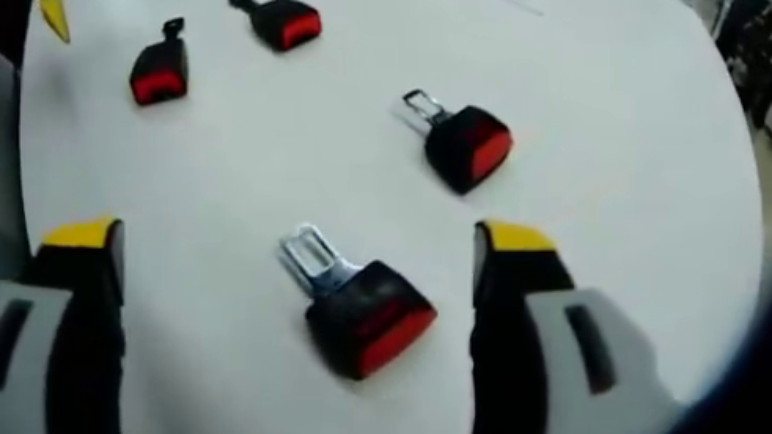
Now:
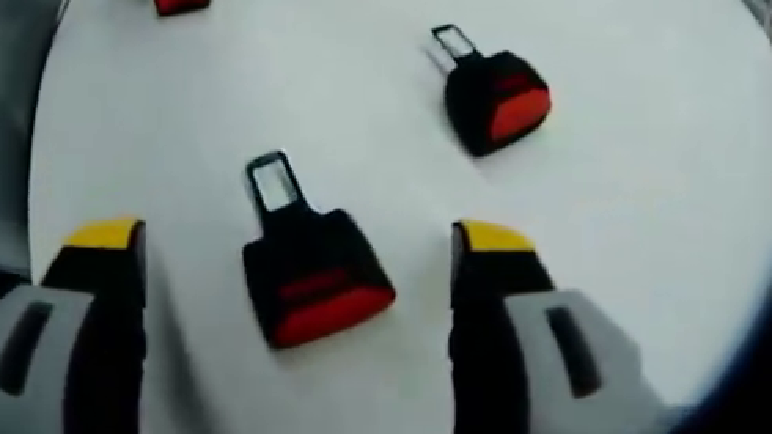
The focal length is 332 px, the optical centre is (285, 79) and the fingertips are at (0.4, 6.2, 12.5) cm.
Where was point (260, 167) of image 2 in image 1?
[292, 241]
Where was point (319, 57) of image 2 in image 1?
[308, 134]
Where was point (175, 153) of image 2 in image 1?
[199, 242]
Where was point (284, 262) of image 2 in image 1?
[347, 310]
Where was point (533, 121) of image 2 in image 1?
[500, 159]
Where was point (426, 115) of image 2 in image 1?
[413, 170]
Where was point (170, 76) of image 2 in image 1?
[169, 169]
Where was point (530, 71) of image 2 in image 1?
[492, 119]
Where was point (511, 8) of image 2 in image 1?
[461, 63]
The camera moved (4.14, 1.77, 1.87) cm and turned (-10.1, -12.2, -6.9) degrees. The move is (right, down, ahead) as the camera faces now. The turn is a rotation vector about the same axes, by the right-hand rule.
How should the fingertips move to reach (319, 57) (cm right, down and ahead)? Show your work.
Same point in image 1: (308, 134)
Lens distortion: small
Without the rotation = (308, 134) rotated by (10.1, 12.2, 6.9) degrees = (377, 83)
Parallax in x = 377 − 319 = 58 px
Pixels from centre = 377 − 285 = 92 px
Depth = (focal length × move right − pixels from centre × move ahead) / parallax = (332 × 4.14 − 92 × 1.87) / 58 = (1374.48 − 172.04) / 58 = 1202.44 / 58 = 20.7 cm
Right of the camera = (x − centre x) × depth / focal length = (319 − 285) × 20.7 / 332 = 2.1 cm
Down from the camera = (y − centre y) × depth / focal length = (57 − 79) × 20.7 / 332 = -1.4 cm
From the fingertips = (right, down, depth) − fingertips = (2.1, -1.4, 20.7) − (0.4, 6.2, 12.5) = (1.7, -7.6, 8.2) cm
Would the fingertips close on that exact spot? no
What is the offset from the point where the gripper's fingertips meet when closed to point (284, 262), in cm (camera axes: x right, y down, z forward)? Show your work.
Same point in image 1: (347, 310)
Lens distortion: large, but it mostly cancels out here
Without the rotation = (347, 310) rotated by (10.1, 12.2, 6.9) degrees = (389, 251)
Parallax in x = 389 − 284 = 105 px
Pixels from centre = 389 − 285 = 104 px
Depth = (focal length × move right − pixels from centre × move ahead) / parallax = (332 × 4.14 − 104 × 1.87) / 105 = (1374.48 − 194.48) / 105 = 1180 / 105 = 11.2 cm
Right of the camera ≈ 0.0 cm
Down from the camera ≈ 6.9 cm
From the fingertips = (right, down, depth) − fingertips = (0.0, 6.9, 11.2) − (0.4, 6.2, 12.5) = (-0.4, 0.7, -1.3) cm
Would the fingertips close on that exact spot? yes
